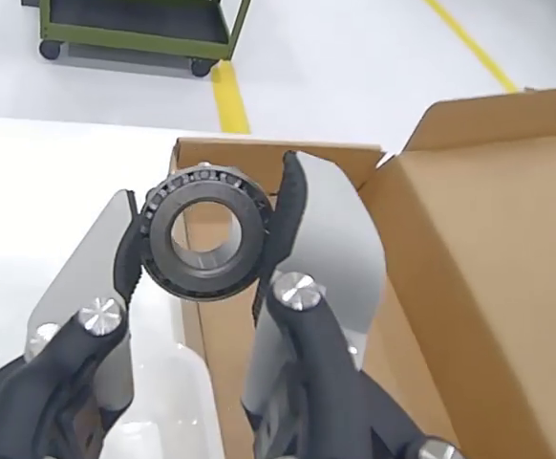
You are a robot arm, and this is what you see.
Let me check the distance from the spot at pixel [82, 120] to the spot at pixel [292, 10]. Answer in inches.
~47.0in
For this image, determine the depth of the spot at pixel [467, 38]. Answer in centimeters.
~236.5cm
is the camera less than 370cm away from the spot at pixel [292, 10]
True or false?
true
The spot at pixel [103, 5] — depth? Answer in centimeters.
~140.5cm
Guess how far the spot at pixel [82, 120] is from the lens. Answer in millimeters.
~1259mm
